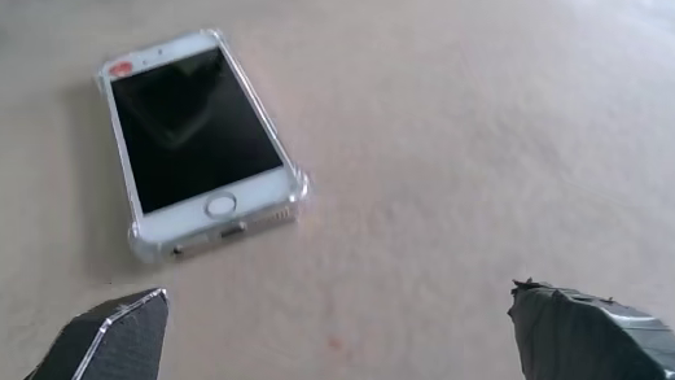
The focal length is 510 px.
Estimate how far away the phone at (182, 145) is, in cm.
19.9
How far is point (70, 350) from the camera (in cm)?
6.9
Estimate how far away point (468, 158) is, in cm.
18.4
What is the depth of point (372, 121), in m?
0.202
